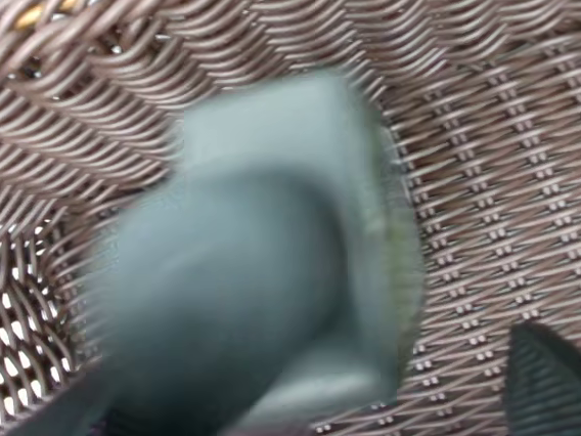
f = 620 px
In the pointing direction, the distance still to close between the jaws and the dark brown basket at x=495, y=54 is 11.2 centimeters.
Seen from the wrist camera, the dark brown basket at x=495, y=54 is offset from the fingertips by 5.7 centimeters right.
